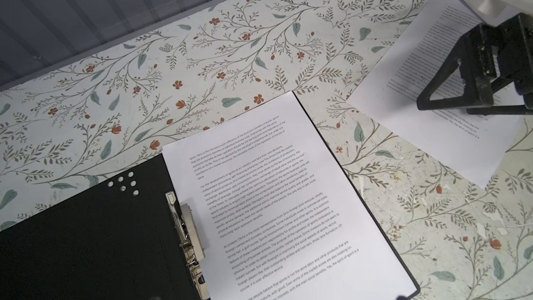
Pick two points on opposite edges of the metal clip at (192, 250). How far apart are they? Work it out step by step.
True span: about 13.0 cm
Endpoints: (176, 195), (207, 299)
Span in the image = sqrt((207 - 176)^2 + (299 - 195)^2) = 109 px
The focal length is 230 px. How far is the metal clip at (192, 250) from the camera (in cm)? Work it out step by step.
Distance = focal length * true span / span in the image = 230 * 13.0 / 109 = 27.4 cm
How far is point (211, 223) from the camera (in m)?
0.30
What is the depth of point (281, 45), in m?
0.41
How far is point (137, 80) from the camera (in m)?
0.40
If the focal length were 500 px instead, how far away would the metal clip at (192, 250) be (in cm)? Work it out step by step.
Distance = focal length * true span / span in the image = 500 * 13.0 / 109 = 59.6 cm
